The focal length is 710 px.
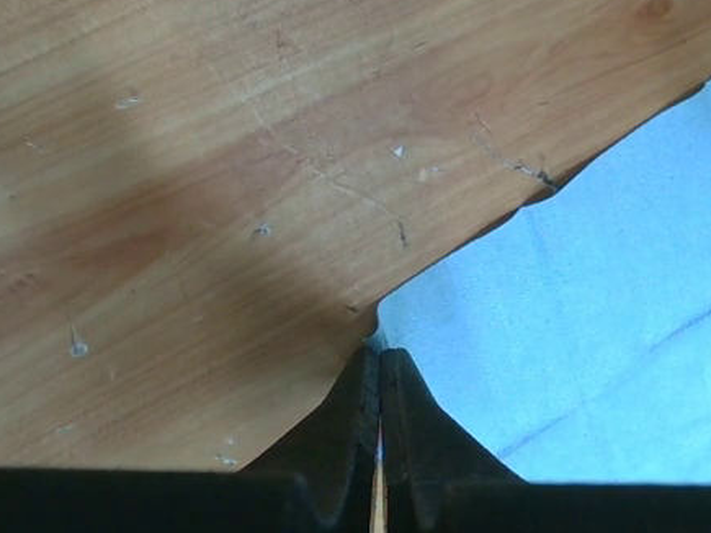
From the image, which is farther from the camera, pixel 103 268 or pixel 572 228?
pixel 572 228

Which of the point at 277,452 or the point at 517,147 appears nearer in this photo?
the point at 277,452

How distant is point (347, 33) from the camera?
12.4 centimetres

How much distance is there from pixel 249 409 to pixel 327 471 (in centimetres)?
6.5

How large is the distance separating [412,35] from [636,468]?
14.3 cm

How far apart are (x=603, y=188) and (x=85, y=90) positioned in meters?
0.109

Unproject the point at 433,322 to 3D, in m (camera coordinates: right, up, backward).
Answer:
(0.017, -0.012, -0.155)

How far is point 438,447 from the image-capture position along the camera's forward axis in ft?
0.298

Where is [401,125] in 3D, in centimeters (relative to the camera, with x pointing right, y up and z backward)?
(0.9, 2.7, -13.4)

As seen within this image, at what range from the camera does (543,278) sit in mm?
162

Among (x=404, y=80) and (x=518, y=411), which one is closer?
(x=404, y=80)

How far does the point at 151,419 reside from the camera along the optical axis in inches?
5.45

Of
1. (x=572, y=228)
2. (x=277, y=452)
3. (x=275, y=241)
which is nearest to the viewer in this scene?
(x=277, y=452)

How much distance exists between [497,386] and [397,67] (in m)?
0.080

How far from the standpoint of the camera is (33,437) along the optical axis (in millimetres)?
131

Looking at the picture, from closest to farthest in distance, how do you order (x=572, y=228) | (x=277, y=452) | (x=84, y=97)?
(x=277, y=452)
(x=84, y=97)
(x=572, y=228)

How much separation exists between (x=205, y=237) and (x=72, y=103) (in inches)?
1.23

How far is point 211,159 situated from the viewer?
4.87 inches

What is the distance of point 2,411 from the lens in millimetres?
127

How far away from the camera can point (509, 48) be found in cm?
13.7

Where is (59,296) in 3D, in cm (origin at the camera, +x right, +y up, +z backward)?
(-5.1, -0.5, -12.3)

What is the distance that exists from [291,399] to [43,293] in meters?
0.053

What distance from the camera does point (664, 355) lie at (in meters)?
0.187
